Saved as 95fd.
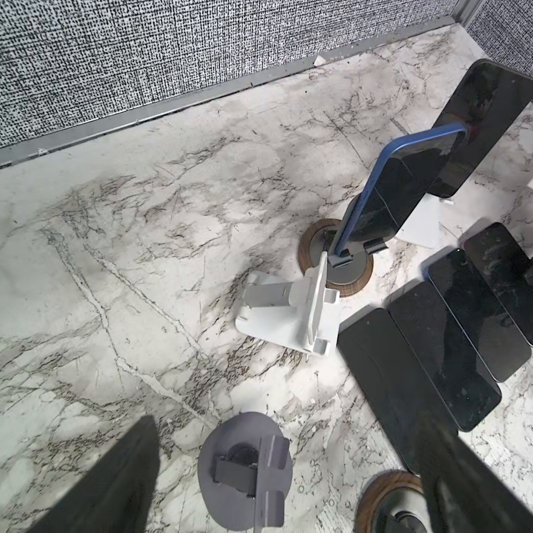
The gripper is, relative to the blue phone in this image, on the left.
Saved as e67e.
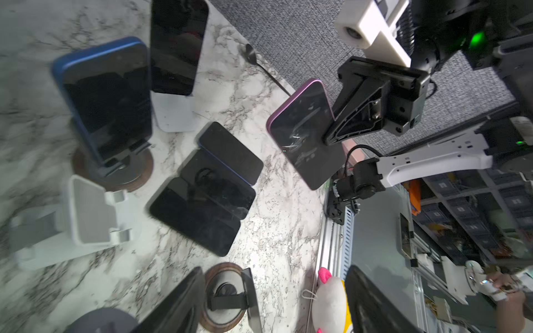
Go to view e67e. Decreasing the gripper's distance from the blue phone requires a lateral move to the left.
